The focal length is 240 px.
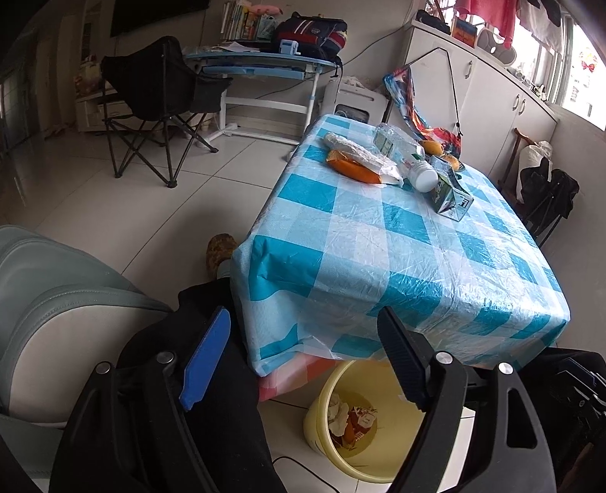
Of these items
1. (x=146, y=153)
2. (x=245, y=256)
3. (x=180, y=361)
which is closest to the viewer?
(x=180, y=361)

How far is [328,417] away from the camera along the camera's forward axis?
0.374 meters

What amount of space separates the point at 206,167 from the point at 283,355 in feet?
3.557

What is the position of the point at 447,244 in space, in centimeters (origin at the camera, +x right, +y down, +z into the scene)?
(16.0, -0.2, 22.8)

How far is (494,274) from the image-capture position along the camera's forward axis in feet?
0.677

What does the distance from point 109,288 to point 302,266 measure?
27.6 cm

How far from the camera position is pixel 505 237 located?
281mm

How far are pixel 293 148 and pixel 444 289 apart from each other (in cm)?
135.4

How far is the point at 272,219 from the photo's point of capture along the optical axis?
19.8 cm

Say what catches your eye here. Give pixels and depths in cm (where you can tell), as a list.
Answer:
- grey armchair (42, 290)
- bin (323, 417): 23.0 cm

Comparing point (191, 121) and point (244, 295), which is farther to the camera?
point (191, 121)

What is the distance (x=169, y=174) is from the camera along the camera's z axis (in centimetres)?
87.6

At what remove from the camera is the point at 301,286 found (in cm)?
18.4

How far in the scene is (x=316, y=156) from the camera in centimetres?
31.5

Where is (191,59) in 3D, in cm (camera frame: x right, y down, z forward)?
(-59.3, -100.3, 86.2)

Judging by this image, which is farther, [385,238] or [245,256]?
[385,238]

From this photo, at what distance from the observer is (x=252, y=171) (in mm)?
1099

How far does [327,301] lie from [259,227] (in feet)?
0.271
